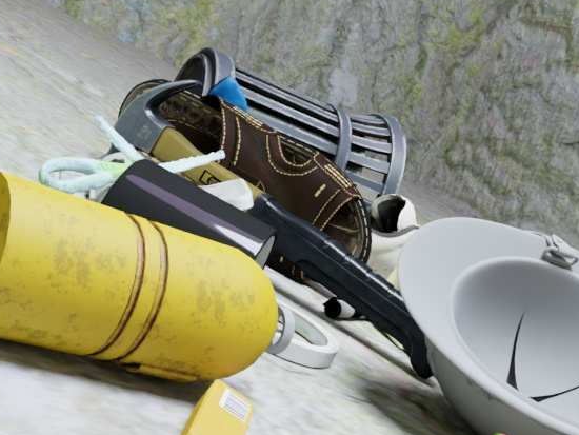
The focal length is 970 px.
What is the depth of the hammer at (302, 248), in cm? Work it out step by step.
Opposite edges: (125, 99), (432, 371)
Physical size across the view ≈ 32.7 cm
Size in pixels = √((432 − 125)² + (371 − 99)²) = 410 px
Depth = focal length × physical size / size in pixels = 970 × 32.7 / 410 = 77.4 cm
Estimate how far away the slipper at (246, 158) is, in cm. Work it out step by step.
Opposite edges: (135, 85), (369, 238)
Physical size across the view ≈ 24.5 cm
Size in pixels = √((369 − 135)² + (238 − 85)²) = 280 px
Depth = focal length × physical size / size in pixels = 970 × 24.5 / 280 = 84.9 cm
